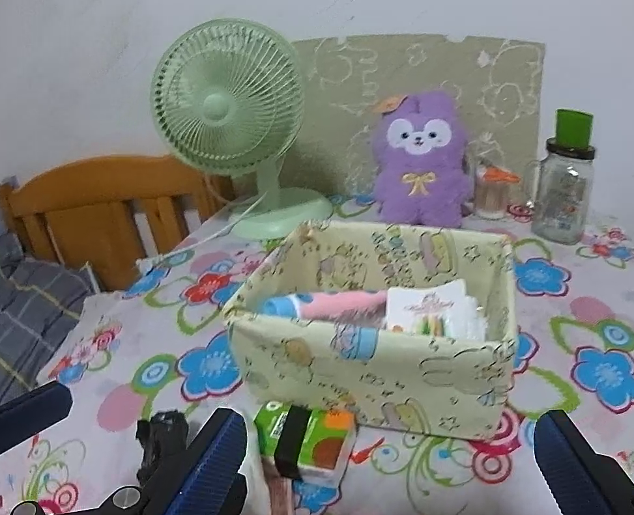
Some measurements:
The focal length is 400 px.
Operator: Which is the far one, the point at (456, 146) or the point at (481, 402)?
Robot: My answer is the point at (456, 146).
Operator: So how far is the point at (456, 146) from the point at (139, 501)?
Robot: 566 millimeters
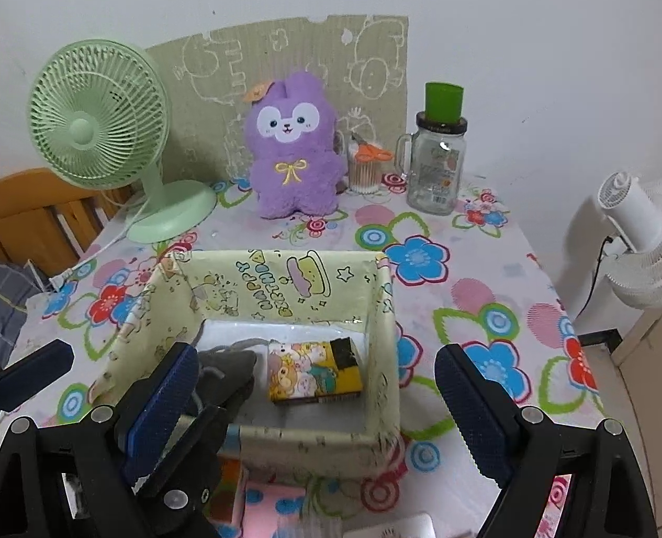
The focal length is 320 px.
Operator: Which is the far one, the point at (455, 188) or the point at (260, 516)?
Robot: My answer is the point at (455, 188).
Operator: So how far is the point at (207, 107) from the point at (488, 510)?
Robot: 652 millimeters
